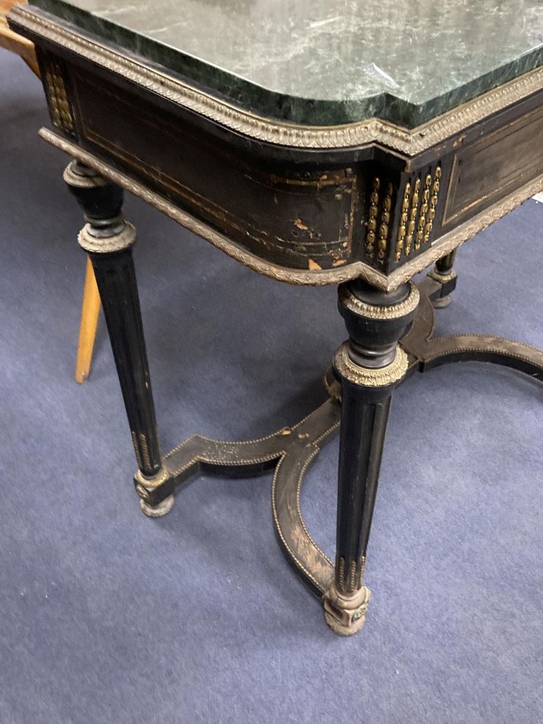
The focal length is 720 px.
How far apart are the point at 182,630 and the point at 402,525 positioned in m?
0.40

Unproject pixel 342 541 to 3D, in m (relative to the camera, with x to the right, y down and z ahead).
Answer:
(0.09, 0.23, 0.95)

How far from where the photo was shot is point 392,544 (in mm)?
1196

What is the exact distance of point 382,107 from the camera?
0.54m

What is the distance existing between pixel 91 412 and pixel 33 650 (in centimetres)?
47

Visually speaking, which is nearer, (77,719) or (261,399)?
(77,719)

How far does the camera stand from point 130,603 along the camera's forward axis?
3.70ft

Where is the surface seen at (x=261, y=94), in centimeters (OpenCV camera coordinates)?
(-1, -21, 55)

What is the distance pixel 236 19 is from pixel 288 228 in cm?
21

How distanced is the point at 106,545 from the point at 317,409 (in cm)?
43

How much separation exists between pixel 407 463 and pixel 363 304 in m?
0.72

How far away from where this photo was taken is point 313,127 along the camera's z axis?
1.76 feet

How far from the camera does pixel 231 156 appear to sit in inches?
24.1

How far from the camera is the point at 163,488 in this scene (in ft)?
3.97

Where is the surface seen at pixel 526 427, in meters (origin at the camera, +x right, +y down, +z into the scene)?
(0.48, 0.12, 1.37)

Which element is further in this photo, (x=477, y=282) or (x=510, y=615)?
(x=477, y=282)

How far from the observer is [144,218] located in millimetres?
1945

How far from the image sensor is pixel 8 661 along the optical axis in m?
1.06

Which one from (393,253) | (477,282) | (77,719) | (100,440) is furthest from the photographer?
(477,282)

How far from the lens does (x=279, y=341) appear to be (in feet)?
5.10

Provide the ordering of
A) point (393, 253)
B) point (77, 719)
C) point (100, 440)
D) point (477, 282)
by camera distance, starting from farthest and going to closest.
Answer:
point (477, 282), point (100, 440), point (77, 719), point (393, 253)

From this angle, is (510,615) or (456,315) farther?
(456,315)

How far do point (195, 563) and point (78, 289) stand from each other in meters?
0.81
